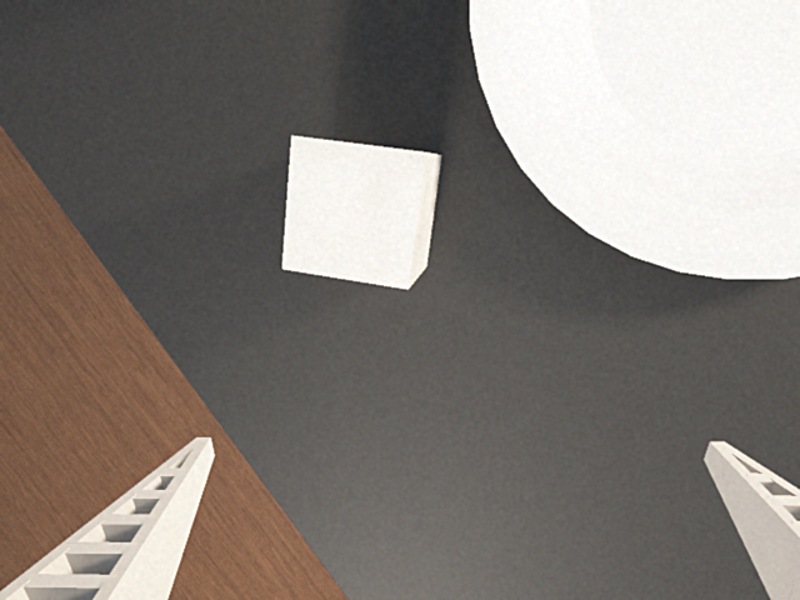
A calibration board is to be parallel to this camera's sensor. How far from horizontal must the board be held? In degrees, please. 17
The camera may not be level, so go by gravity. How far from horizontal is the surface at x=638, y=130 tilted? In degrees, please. 19
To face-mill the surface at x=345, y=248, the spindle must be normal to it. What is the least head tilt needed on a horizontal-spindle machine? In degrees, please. 90
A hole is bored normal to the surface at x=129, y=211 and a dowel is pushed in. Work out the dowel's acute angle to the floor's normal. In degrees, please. 0
